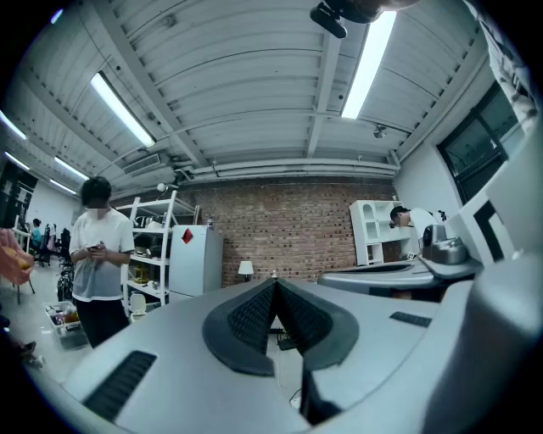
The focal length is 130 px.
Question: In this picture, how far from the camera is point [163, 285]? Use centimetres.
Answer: About 121.3 cm.

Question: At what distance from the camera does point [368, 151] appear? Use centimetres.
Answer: About 206.9 cm.

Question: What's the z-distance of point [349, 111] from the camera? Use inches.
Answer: About 42.6 in.

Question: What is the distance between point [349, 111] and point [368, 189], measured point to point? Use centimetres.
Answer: About 162.4 cm.

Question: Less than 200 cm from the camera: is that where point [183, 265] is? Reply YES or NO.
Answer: YES.

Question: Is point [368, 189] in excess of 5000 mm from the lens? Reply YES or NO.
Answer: NO.

